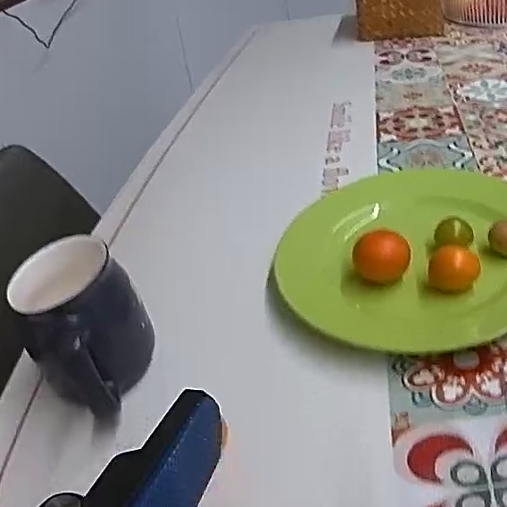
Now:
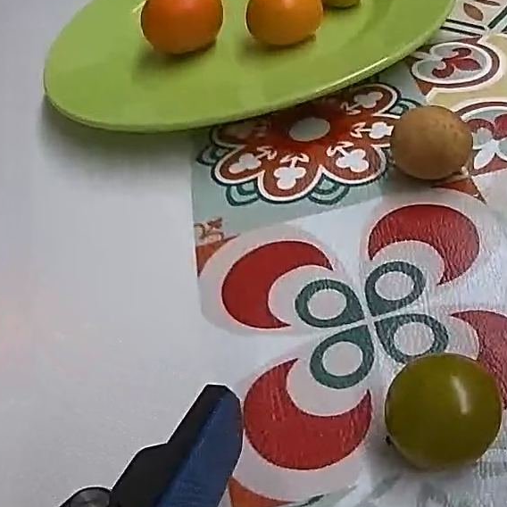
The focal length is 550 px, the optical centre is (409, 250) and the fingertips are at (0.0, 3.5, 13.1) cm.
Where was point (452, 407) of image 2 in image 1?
out of view
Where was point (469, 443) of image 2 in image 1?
out of view
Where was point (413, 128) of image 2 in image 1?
out of view
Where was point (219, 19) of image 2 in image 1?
[407, 262]
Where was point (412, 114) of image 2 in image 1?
out of view
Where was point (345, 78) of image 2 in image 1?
[493, 334]
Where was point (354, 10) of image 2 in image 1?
[500, 261]
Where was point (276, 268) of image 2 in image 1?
[440, 449]
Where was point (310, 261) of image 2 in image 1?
[460, 448]
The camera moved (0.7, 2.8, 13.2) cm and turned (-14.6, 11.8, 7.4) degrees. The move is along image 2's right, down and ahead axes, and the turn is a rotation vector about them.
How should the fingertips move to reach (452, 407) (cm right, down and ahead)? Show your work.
Same point in image 1: out of view, so can't triangulate
Depth ~ 11.7 cm
Right of the camera = (x - centre x) * depth / focal length = (452 - 409) * 11.7 / 550 = 0.9 cm
Down from the camera = (y - centre y) * depth / focal length = (407 - 250) * 11.7 / 550 = 3.3 cm
From the fingertips = (right, down, depth) - fingertips = (0.9, 3.3, 11.7) - (0.0, 3.5, 13.1) = (0.9, -0.2, -1.4) cm
Between the fingers? yes
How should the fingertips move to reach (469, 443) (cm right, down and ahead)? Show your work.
Same point in image 1: out of view, so can't triangulate
Depth ~ 11.7 cm
Right of the camera ~ 1.3 cm
Down from the camera ~ 4.3 cm
From the fingertips = (right, down, depth) - fingertips = (1.3, 4.3, 11.7) - (0.0, 3.5, 13.1) = (1.3, 0.8, -1.4) cm
Between the fingers? yes
